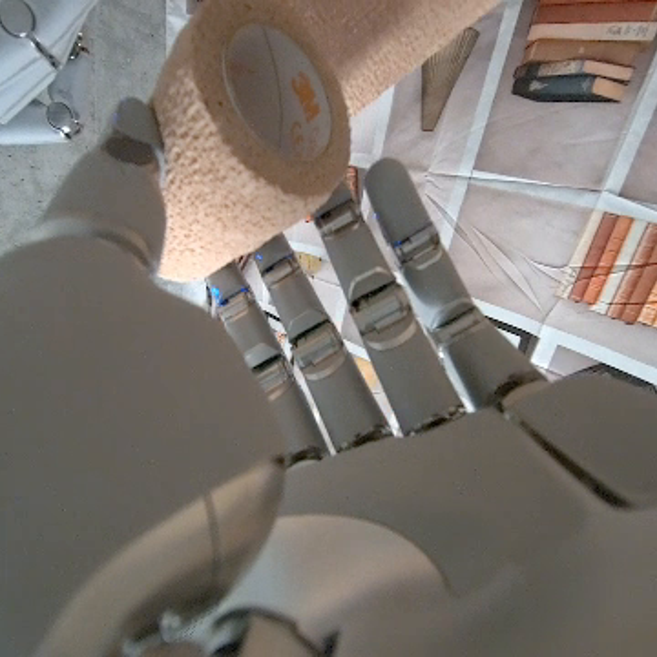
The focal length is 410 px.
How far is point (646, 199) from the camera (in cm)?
45.4
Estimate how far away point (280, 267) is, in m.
0.143
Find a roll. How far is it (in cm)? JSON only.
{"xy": [247, 97], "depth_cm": 9.8}
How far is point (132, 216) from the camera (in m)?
0.076
